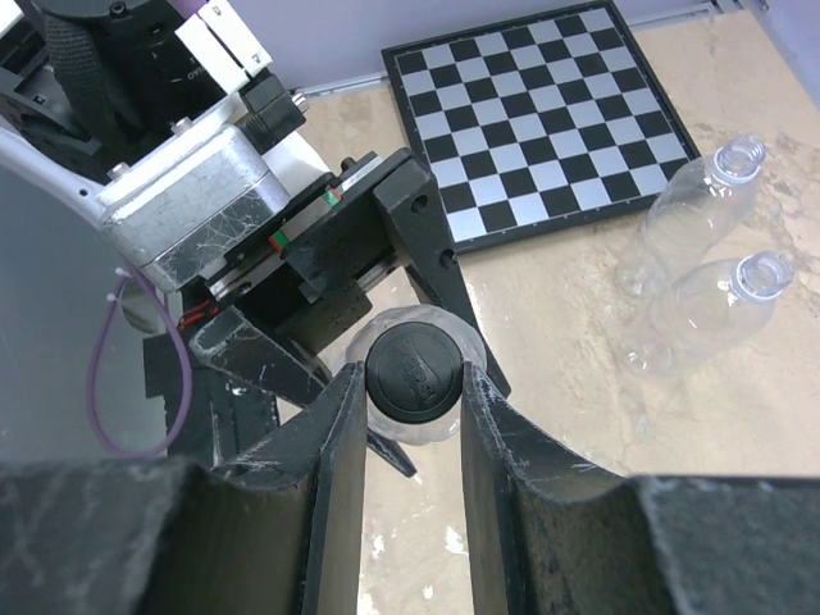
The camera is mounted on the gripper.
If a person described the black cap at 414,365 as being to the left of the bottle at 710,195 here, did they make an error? no
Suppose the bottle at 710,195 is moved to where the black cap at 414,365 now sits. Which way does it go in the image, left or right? left
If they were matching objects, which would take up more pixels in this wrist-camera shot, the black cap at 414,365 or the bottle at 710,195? the black cap
